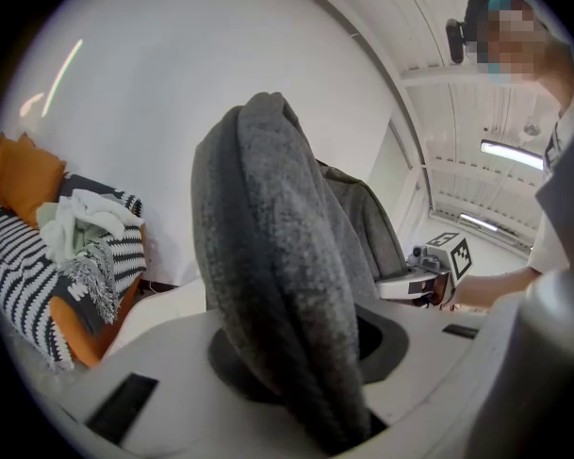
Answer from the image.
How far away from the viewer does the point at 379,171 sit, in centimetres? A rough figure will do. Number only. 164
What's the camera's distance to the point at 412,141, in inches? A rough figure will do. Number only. 64
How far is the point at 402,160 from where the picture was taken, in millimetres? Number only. 1924
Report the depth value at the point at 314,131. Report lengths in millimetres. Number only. 873
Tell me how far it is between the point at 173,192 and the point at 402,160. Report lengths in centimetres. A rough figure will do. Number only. 314
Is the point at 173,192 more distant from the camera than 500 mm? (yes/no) yes
